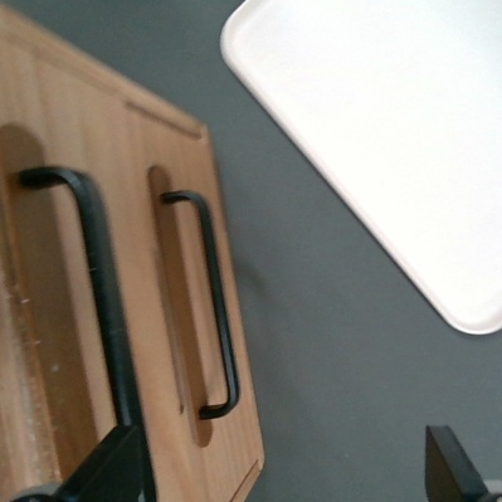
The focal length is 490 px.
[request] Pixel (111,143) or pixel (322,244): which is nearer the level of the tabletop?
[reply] Pixel (322,244).
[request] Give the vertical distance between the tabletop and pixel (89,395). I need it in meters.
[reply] 0.262 meters.
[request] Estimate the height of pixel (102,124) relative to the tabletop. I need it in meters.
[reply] 0.194 meters.
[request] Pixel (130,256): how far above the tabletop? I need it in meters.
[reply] 0.190 meters.
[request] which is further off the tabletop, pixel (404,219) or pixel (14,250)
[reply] Pixel (14,250).
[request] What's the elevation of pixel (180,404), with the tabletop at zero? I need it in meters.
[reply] 0.163 meters.
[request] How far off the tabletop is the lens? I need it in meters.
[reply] 0.467 meters.
